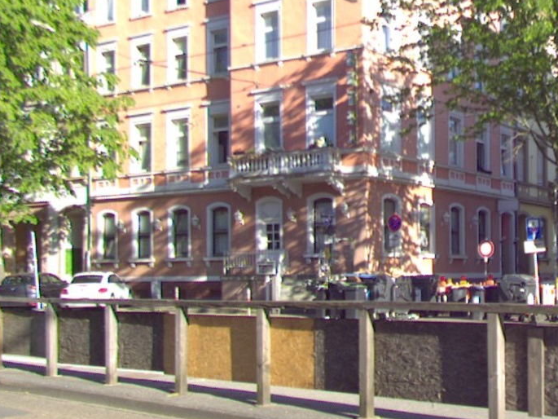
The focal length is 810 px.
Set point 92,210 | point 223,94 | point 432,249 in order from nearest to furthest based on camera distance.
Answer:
point 432,249, point 223,94, point 92,210

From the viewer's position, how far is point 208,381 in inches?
357

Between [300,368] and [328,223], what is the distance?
2029cm

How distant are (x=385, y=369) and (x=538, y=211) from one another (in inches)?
1435

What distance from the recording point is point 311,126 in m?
31.8

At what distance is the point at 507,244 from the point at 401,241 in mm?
10140

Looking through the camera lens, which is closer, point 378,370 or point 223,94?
point 378,370

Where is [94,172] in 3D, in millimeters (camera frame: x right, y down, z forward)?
(-7406, -1433, 36321)

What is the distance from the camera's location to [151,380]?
32.5ft

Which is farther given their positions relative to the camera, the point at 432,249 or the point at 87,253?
the point at 87,253

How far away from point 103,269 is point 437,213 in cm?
1612

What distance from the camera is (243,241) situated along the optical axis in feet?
110

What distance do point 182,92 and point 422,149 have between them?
10.8 meters

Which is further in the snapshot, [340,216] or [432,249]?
[432,249]

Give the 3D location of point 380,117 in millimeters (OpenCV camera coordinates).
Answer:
(3848, -3395, 30981)

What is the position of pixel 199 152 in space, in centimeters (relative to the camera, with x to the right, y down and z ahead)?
(-321, -233, 3638)

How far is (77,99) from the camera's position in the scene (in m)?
36.1

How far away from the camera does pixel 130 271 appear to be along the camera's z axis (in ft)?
127

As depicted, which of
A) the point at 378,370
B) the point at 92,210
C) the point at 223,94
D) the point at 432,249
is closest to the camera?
the point at 378,370

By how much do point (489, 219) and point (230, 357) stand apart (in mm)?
30433

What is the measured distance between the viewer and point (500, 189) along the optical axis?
1509 inches

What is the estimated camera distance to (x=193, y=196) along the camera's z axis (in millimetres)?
36435

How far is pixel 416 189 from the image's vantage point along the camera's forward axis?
106 feet
